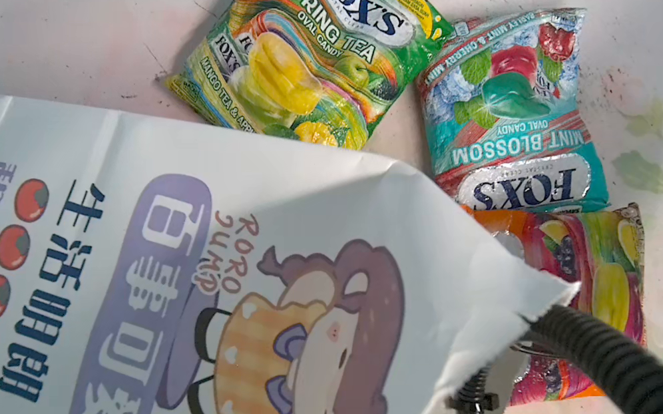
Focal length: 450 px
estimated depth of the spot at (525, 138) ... 31 centimeters.
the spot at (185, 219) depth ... 14 centimeters.
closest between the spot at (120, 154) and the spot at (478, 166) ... The spot at (120, 154).
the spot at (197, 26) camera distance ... 34 centimeters.
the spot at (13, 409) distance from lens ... 13 centimeters.
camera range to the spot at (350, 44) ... 31 centimeters.
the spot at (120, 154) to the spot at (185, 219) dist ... 4 centimeters.
